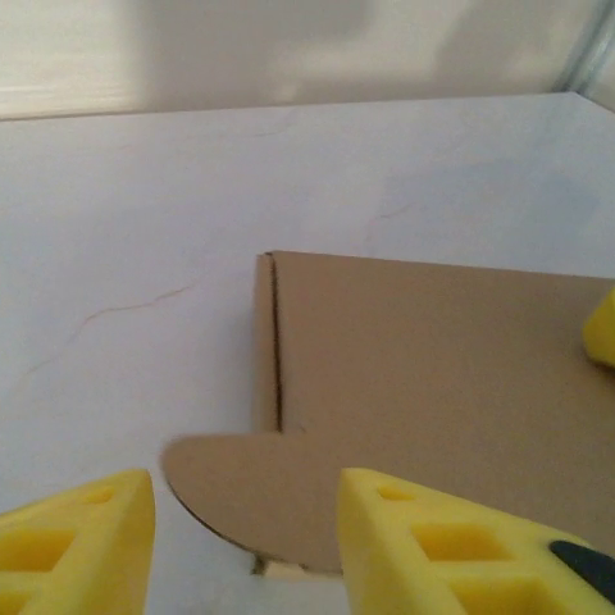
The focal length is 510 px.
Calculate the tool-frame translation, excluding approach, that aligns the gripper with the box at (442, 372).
88 mm to the right, then 50 mm down
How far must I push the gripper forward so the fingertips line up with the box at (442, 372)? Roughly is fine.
118 mm
